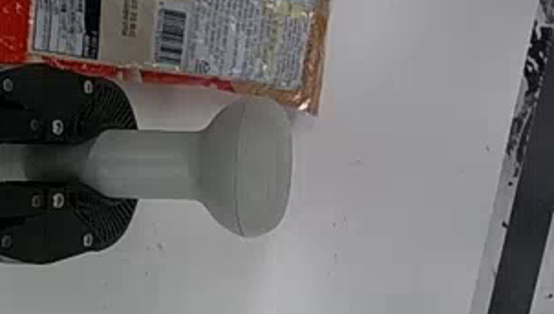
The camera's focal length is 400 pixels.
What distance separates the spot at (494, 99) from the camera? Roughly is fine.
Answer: 0.46 m.
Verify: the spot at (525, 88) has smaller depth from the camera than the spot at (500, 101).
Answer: No.
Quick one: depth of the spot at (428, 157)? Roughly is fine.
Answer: 0.42 m.
